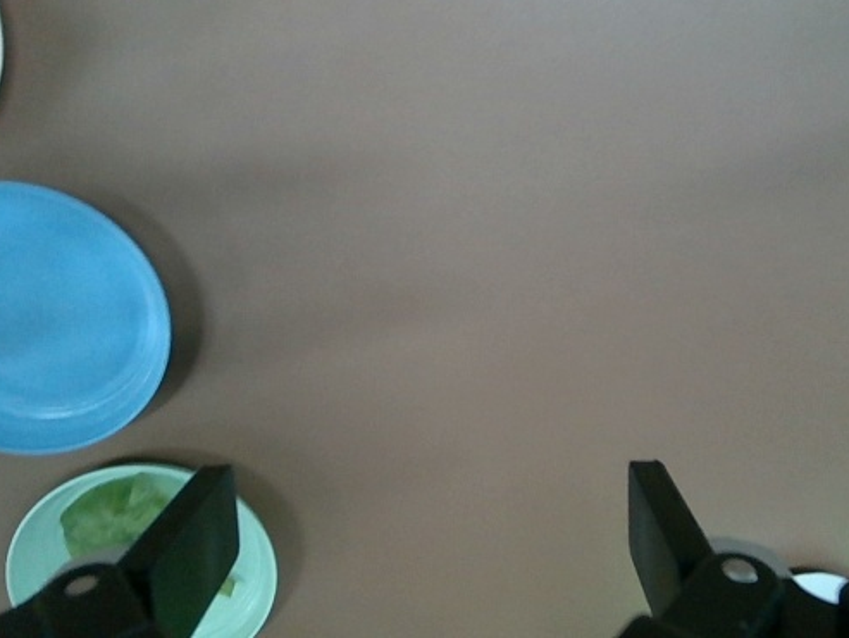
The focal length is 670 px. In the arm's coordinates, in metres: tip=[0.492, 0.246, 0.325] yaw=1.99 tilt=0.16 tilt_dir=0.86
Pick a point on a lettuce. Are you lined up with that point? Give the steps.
Lettuce: at (116, 518)
Going straight down, the gripper lands at: (425, 191)
Offset right in the picture ≈ -0.238 m
Offset up in the picture ≈ -0.234 m
Picture right, in the arm's axes = (cos(yaw), sin(yaw)) = (cos(1.99), sin(1.99)) = (-0.407, 0.913)
Picture up, in the arm's axes = (-sin(yaw), cos(yaw)) = (-0.913, -0.407)
Move = offset right × picture right + offset up × picture up = -0.238 × (-0.407, 0.913) + (-0.234) × (-0.913, -0.407) = (0.311, -0.122) m
New position = tip + move = (0.492, 0.246) + (0.311, -0.122) = (0.803, 0.124) m
Length of the move = √(0.311² + (-0.122)²) = 0.334 m
Lined up (within 0.02 m)? 0.334 ≥ 0.02, so no
